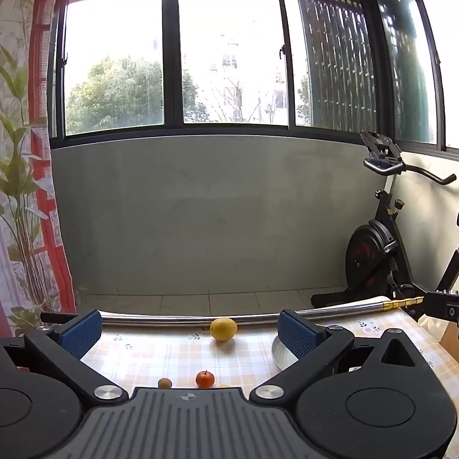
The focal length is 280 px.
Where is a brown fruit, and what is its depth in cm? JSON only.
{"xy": [204, 378], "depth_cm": 46.7}
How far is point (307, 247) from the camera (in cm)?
162.3
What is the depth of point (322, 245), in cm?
161.4
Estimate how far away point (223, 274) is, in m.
1.699
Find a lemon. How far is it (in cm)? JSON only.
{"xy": [223, 329], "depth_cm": 58.8}
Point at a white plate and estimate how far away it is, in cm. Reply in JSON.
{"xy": [282, 357], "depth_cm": 52.6}
